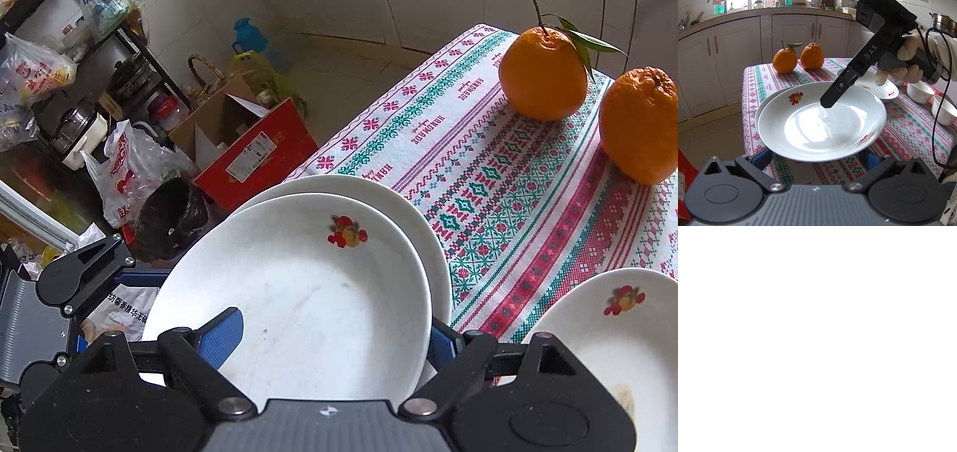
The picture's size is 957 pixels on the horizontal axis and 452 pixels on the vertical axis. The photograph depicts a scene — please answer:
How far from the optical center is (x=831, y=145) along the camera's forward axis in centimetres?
16.9

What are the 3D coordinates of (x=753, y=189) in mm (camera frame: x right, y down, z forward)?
(-31, 37, 52)

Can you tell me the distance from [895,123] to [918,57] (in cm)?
15.2

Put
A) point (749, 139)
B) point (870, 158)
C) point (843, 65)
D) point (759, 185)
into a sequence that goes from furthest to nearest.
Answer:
point (843, 65)
point (749, 139)
point (870, 158)
point (759, 185)

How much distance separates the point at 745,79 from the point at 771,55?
68.8 centimetres

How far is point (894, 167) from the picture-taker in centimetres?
8.0

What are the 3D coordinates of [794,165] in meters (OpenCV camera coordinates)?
(-0.030, 0.071, 0.169)

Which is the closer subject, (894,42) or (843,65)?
(894,42)

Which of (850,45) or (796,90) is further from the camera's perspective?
(850,45)

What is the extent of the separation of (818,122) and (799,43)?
100.1 cm

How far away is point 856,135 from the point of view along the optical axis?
0.176m

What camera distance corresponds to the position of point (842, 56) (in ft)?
4.210

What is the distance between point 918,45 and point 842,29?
1.171 m

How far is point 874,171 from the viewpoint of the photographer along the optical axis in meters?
0.072

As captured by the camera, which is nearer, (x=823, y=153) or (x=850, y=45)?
(x=823, y=153)

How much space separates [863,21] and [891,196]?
25.1 cm

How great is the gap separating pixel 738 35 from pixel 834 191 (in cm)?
104.2

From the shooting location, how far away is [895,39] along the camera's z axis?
145mm

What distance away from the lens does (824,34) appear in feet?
3.417

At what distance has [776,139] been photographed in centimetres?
15.4

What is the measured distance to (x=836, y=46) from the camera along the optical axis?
1.178 m

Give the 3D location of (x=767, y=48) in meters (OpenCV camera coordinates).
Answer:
(-0.375, -0.496, 0.893)

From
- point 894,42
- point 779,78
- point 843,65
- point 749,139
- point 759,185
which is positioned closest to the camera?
point 759,185
